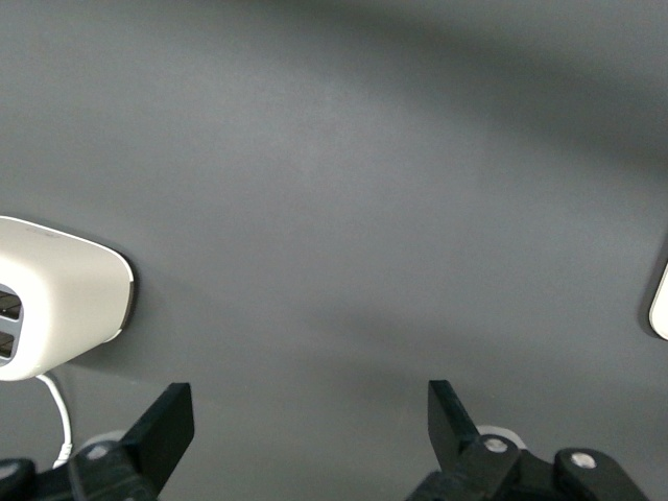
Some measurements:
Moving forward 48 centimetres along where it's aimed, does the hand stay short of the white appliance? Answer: No
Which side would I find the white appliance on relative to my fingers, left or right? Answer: left
